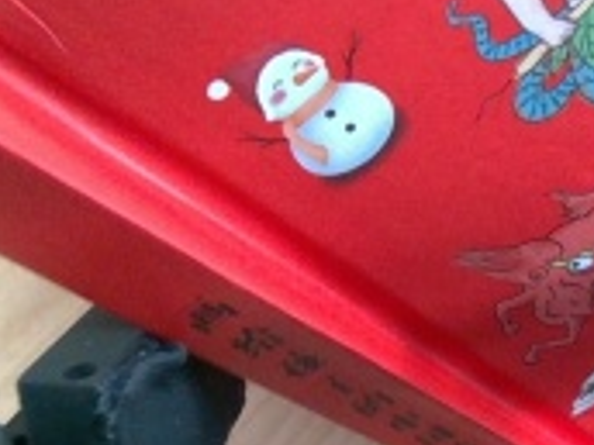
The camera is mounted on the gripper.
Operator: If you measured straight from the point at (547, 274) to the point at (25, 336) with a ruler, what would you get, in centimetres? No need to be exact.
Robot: 16 cm.
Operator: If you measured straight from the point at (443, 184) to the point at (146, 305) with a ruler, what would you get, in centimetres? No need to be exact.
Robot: 3 cm.
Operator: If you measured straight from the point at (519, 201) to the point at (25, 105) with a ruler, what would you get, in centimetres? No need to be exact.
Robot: 5 cm.
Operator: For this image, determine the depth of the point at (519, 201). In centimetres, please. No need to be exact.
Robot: 8 cm.
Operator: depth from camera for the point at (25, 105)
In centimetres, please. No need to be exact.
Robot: 7 cm.
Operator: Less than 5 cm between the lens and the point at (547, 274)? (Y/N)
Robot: N.
